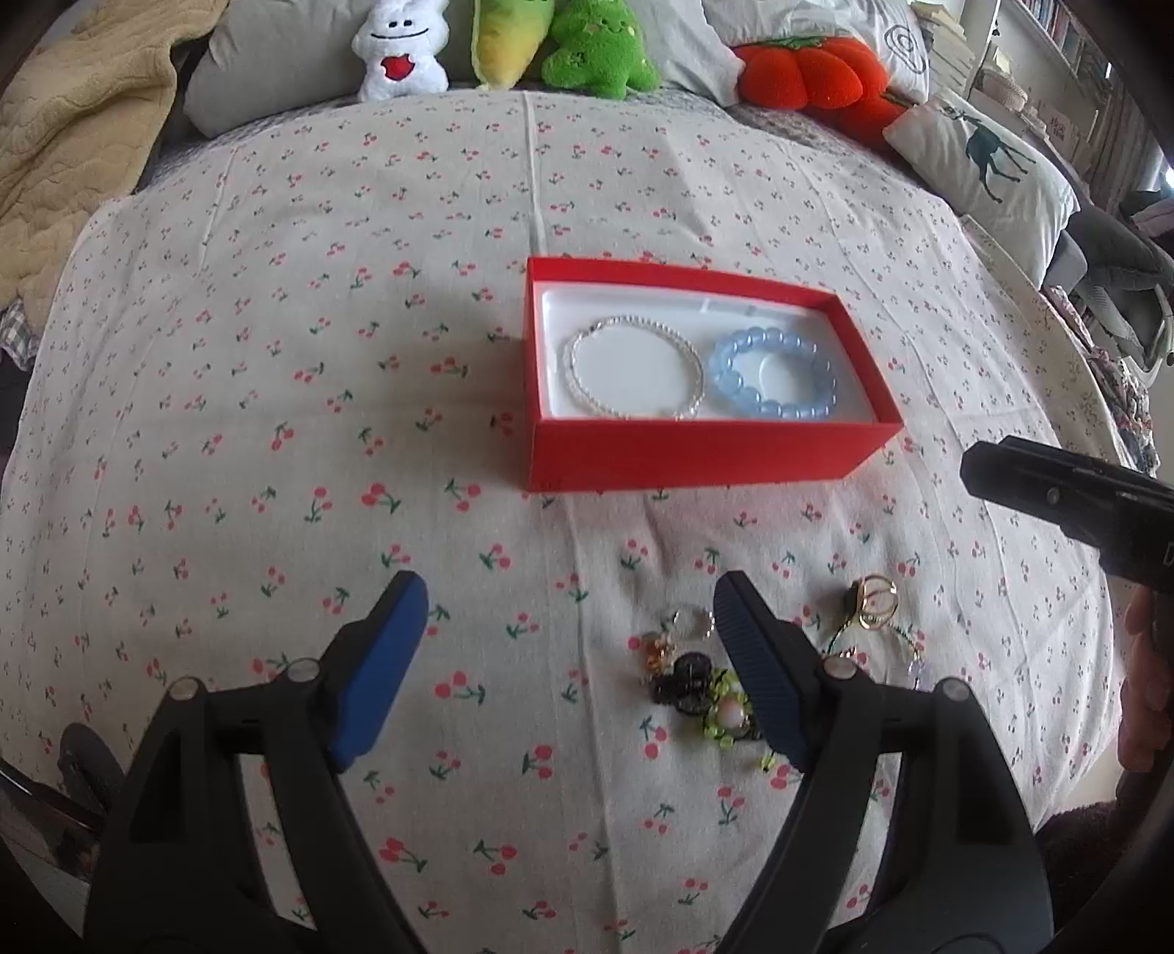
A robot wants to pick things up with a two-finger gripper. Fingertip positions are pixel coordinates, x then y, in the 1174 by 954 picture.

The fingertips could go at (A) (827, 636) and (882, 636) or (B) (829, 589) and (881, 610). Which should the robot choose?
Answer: B

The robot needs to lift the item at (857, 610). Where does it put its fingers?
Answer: [[817, 597], [890, 600]]

